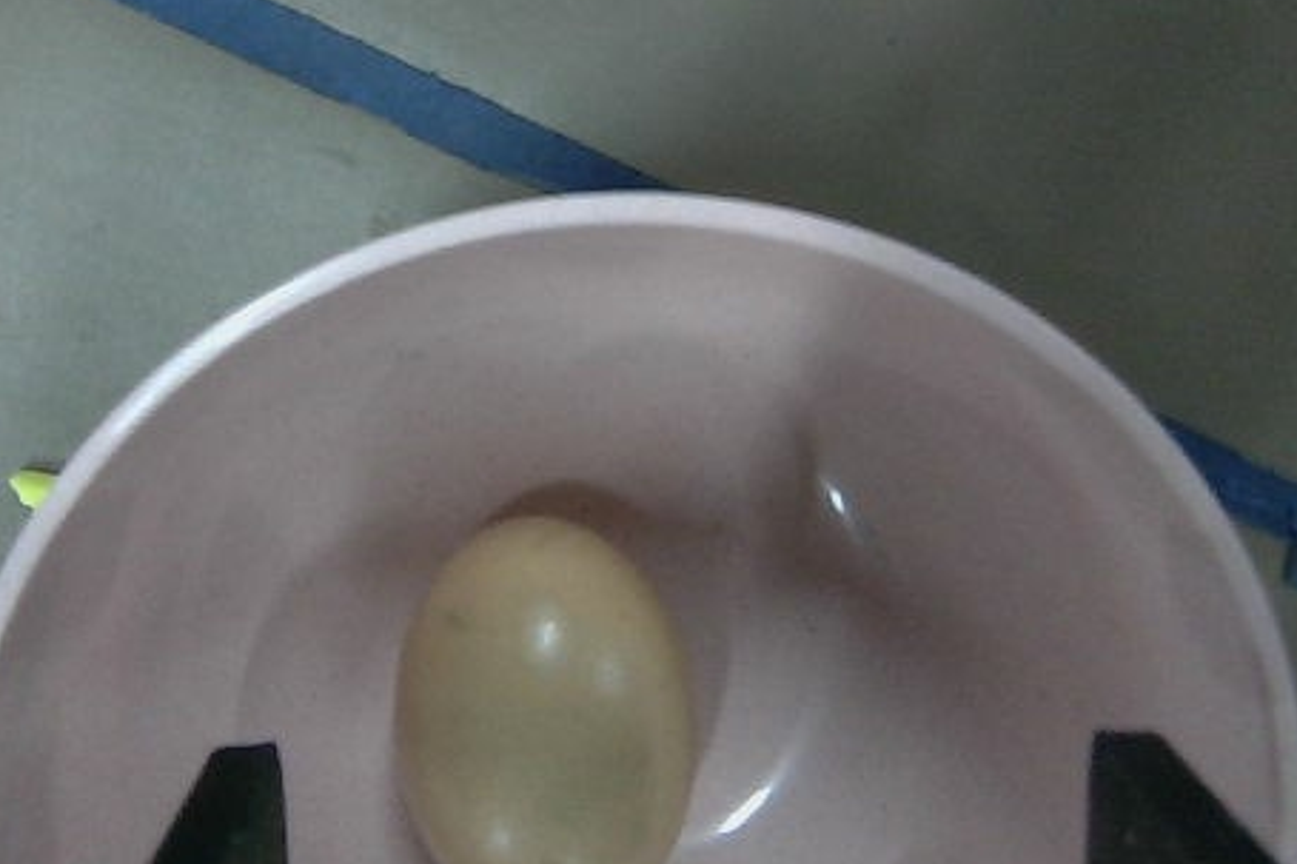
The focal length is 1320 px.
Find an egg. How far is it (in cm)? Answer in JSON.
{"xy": [545, 702], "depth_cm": 17.9}
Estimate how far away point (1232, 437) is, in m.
0.211
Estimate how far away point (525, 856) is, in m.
0.179
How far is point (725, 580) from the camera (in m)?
0.205
